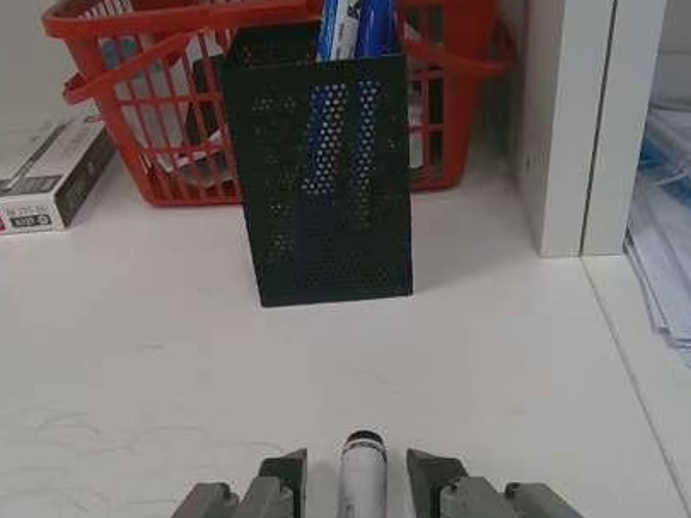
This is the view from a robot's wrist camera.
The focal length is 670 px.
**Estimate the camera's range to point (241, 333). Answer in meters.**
0.298 m from the camera.

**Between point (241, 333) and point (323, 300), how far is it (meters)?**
My estimate is 0.041 m.

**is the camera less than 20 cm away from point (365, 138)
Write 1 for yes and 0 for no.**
0

